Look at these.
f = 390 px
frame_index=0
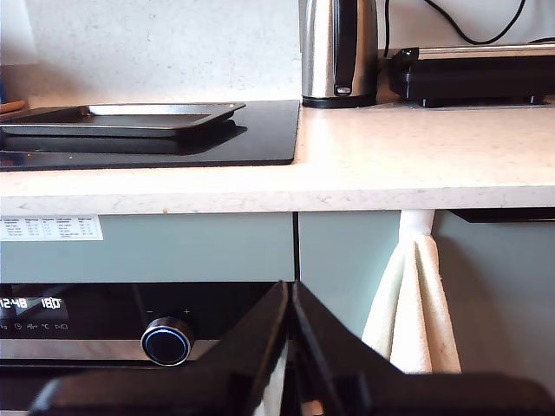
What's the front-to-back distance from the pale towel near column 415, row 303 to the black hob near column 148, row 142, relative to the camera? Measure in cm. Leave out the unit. 15.6
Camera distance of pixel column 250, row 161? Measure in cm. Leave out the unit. 39.7
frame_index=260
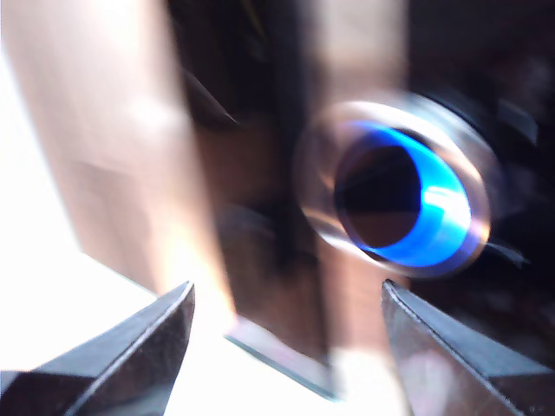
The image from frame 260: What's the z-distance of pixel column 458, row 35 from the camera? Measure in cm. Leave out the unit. 9.8
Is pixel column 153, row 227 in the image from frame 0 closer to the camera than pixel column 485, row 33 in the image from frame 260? no
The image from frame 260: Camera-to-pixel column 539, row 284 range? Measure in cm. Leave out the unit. 11.4
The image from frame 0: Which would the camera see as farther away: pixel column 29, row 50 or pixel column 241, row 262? pixel column 29, row 50
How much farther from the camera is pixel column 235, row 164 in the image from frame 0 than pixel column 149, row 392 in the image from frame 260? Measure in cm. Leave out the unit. 29.7
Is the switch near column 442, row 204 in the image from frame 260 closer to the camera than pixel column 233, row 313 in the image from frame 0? yes
